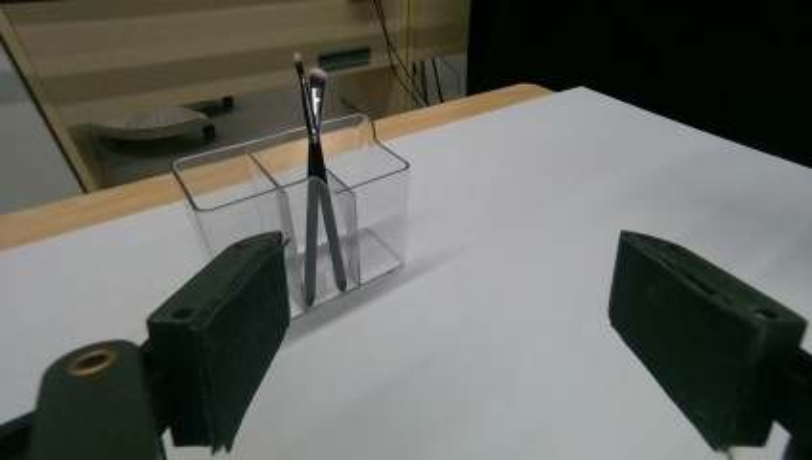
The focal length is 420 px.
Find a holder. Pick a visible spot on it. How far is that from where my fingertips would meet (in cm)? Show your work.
Where the fingertips would meet: pixel (442, 257), depth ≈ 11.4 cm
Holder: pixel (255, 207), depth ≈ 21.3 cm
Forward = object depth − fingertip depth = 21.3 − 11.4 = 9.9 cm
Right of the fingertips ≈ -8.7 cm
Down from the fingertips ≈ -1.9 cm
Straight-line distance = √(forward² + right² + down²) = √(9.9² + (-8.7)² + (-1.9)²) = 13.3 cm
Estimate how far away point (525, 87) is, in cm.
71.1
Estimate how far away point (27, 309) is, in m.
0.273
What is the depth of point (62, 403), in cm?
5.3
